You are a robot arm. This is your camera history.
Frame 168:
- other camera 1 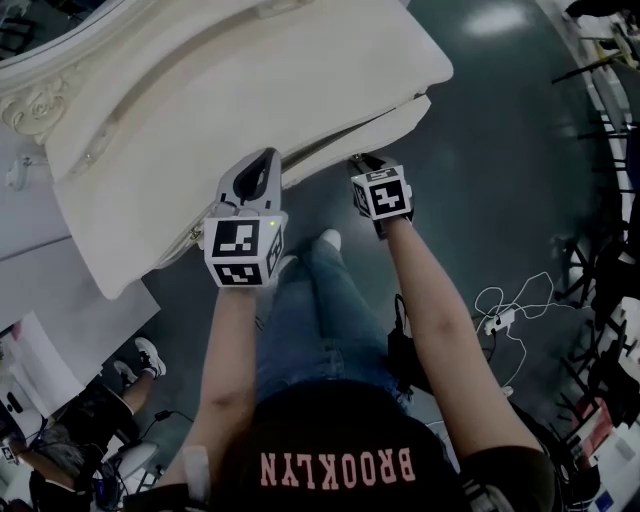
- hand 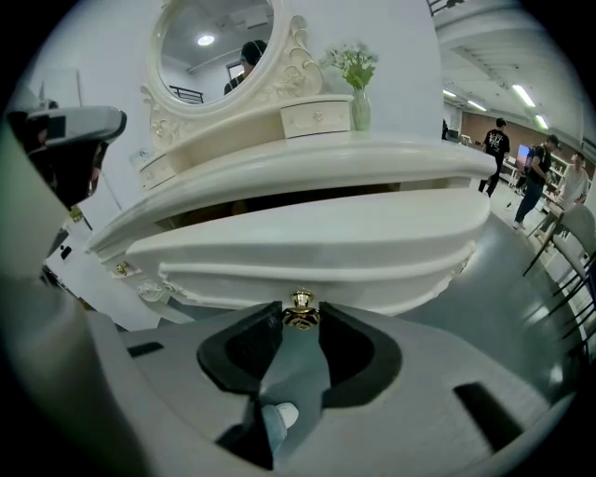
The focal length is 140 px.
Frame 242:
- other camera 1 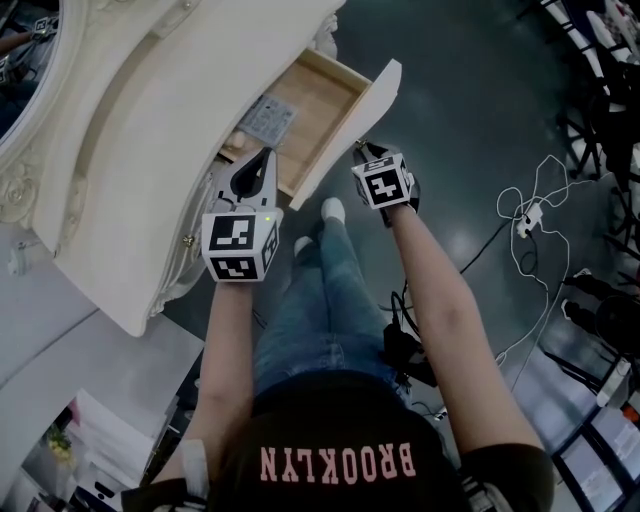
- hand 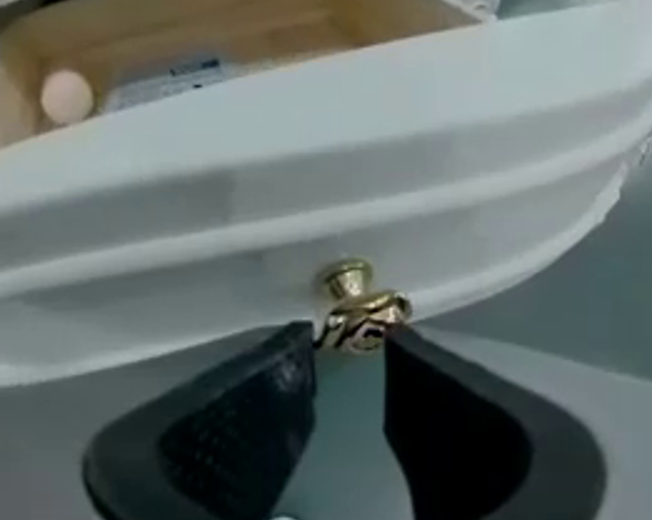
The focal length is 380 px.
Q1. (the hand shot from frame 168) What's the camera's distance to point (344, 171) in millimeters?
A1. 93 mm or so.

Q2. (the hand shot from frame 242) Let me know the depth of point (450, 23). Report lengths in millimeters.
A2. Approximately 180 mm.

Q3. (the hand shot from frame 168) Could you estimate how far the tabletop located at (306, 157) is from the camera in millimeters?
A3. 93 mm.

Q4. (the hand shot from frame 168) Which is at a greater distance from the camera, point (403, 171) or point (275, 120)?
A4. Point (275, 120).

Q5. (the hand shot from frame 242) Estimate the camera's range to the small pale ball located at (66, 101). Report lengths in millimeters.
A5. 244 mm, roughly.

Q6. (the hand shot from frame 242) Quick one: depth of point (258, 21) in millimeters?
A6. About 301 mm from the camera.

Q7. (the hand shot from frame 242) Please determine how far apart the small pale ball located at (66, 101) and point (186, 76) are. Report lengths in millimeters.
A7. 100 mm

